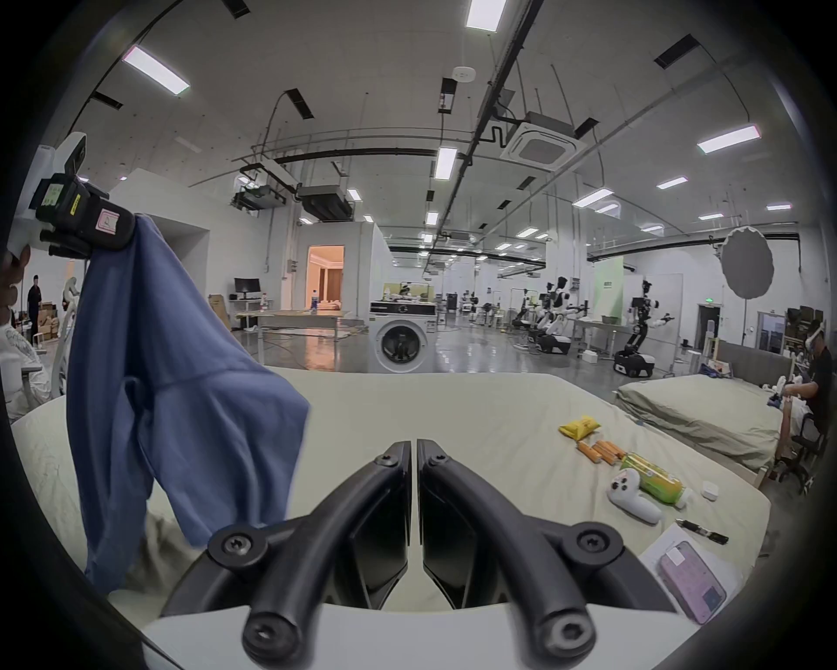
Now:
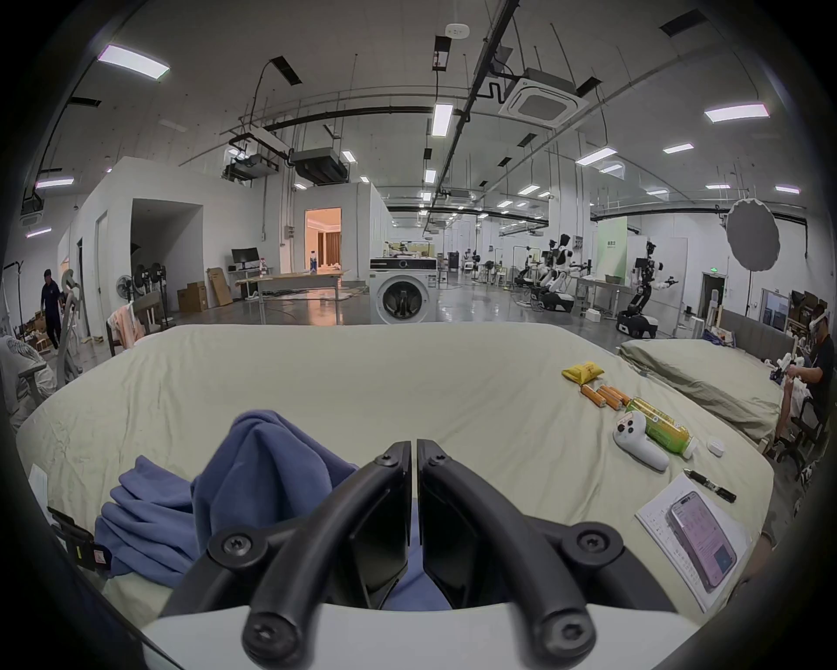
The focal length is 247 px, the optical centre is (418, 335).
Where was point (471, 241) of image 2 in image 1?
[469, 283]
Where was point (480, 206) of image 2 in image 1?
[479, 248]
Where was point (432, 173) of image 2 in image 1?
[433, 215]
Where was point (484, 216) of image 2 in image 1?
[483, 258]
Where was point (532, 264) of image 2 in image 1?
[529, 306]
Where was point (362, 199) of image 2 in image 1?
[364, 238]
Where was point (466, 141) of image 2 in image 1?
[468, 184]
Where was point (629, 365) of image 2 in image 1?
[625, 414]
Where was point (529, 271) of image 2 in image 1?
[526, 313]
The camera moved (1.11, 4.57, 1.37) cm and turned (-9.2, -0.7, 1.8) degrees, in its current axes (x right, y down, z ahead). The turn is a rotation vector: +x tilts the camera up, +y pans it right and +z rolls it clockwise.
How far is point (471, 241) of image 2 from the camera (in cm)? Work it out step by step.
In image 1: (469, 283)
Lens distortion: small
Corrected for the turn = (469, 283) rotated by (9.2, 0.7, -1.8) degrees = (472, 238)
Disparity in y = 238 - 241 = -3 px, too small to triangulate
Depth by eye ≈ 760.6 cm
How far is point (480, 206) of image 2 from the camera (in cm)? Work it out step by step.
In image 1: (479, 248)
Lens distortion: too large to triangulate
Depth by eye ≈ 770.6 cm
